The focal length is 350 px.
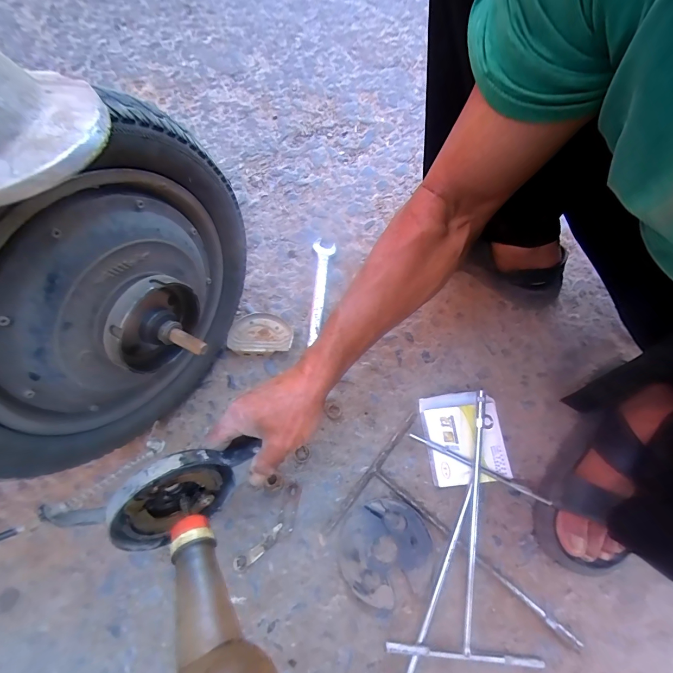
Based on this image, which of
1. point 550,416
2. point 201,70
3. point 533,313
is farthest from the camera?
point 201,70

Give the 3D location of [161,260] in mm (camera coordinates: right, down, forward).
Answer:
(-165, -72, 331)

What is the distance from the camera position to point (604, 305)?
1.844ft

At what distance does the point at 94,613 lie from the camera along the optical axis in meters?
0.398

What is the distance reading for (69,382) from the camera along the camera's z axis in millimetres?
299

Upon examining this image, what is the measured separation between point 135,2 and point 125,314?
106.0 centimetres

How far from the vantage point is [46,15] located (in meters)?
0.825

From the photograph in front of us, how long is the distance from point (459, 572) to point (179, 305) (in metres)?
0.438

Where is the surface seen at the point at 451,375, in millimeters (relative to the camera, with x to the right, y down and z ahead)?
(169, 57, 513)

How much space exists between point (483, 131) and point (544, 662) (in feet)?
1.770

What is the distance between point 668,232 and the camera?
0.205m

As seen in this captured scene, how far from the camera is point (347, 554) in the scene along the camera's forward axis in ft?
1.373

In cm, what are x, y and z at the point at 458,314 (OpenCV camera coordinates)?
(19.5, -3.5, 55.6)

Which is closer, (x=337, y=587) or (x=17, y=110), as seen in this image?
(x=17, y=110)

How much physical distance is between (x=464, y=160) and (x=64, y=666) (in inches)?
25.38

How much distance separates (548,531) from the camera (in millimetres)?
421

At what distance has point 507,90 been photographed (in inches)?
9.19

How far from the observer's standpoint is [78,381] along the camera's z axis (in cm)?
30.3

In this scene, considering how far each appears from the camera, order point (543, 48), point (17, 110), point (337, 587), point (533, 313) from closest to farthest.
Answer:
1. point (17, 110)
2. point (543, 48)
3. point (337, 587)
4. point (533, 313)

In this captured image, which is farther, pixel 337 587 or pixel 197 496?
pixel 337 587

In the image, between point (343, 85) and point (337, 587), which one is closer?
point (337, 587)

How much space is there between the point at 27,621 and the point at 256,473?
0.332m

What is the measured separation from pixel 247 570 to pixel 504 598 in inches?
11.96
